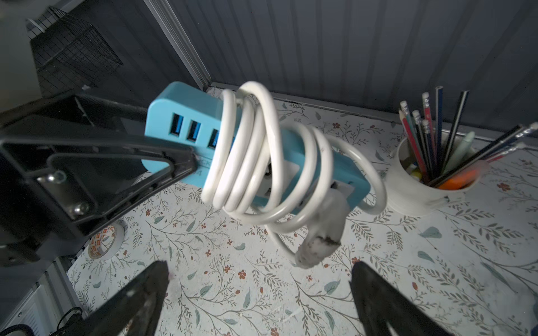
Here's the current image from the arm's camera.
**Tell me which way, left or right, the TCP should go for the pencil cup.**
right

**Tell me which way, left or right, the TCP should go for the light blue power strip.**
left

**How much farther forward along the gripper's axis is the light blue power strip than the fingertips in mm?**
41 millimeters

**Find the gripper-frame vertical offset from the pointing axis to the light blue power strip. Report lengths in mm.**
up: 66 millimeters

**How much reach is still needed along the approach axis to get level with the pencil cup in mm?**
173 millimeters

